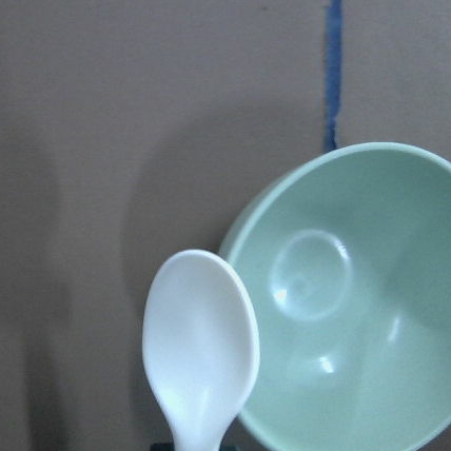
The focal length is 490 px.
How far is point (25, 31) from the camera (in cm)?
21.2
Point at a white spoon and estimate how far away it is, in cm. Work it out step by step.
Pixel: (200, 331)
Edges: (142, 356), (258, 356)
Apparent size = 258 - 142 = 116 px
Real size ≈ 3.6 cm
Distance from the camera = focal length · real size / apparent size = 490 · 3.6 / 116 = 15.2 cm
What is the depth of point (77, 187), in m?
0.222
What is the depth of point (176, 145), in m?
0.231
